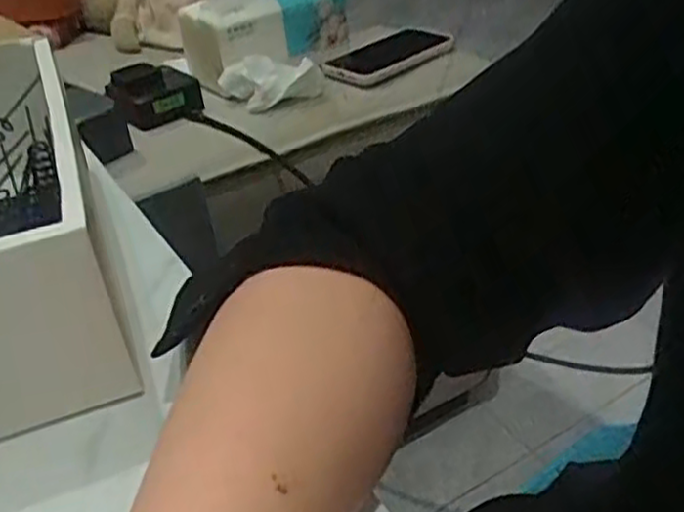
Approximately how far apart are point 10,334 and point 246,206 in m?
0.379

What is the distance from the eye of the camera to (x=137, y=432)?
0.300 metres

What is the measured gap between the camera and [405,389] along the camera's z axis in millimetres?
272

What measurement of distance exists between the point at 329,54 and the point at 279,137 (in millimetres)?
130

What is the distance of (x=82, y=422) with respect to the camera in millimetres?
302

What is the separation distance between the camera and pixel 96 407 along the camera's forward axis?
0.305 m

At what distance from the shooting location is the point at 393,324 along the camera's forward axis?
0.273m

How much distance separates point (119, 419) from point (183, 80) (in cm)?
43.5

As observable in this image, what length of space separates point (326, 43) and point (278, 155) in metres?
0.153

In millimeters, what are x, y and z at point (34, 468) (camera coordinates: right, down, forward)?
(-119, 82, 283)

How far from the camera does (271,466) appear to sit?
207 mm

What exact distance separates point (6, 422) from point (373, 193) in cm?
17.7

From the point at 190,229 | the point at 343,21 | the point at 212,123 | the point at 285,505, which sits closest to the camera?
the point at 285,505

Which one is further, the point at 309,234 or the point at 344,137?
the point at 344,137

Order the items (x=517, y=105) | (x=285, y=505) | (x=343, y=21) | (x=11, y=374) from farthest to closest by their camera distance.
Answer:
(x=343, y=21), (x=517, y=105), (x=11, y=374), (x=285, y=505)

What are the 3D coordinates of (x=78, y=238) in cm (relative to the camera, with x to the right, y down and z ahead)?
(-9.3, -0.6, 25.9)

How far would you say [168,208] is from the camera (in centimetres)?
57.9

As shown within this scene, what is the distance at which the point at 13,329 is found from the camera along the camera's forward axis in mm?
263

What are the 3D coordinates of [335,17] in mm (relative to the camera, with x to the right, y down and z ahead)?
(-6, -235, 721)

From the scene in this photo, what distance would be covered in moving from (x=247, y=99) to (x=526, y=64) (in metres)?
0.404

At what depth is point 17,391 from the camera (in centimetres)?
28.3

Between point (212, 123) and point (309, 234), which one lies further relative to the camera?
point (212, 123)

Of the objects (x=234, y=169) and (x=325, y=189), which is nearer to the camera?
(x=325, y=189)
